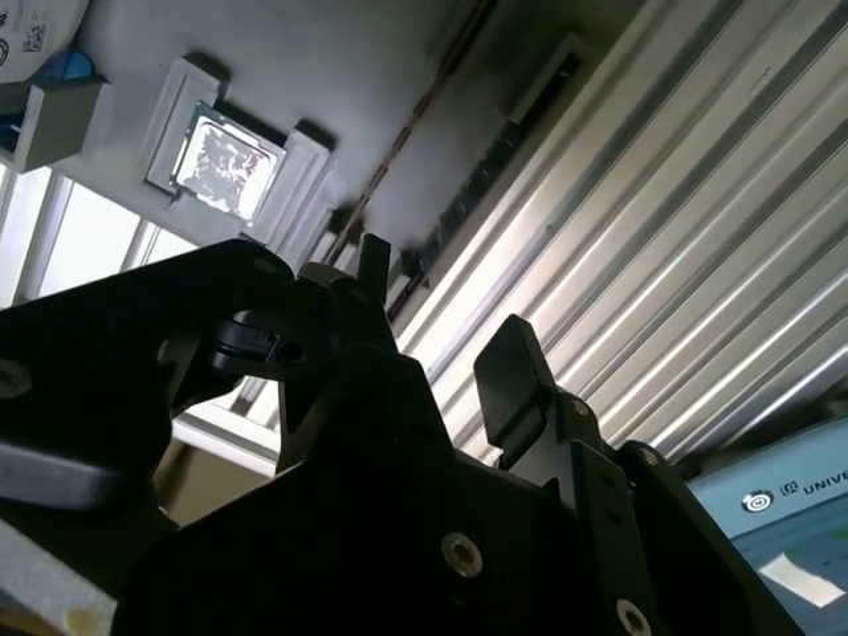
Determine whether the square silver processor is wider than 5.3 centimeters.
No

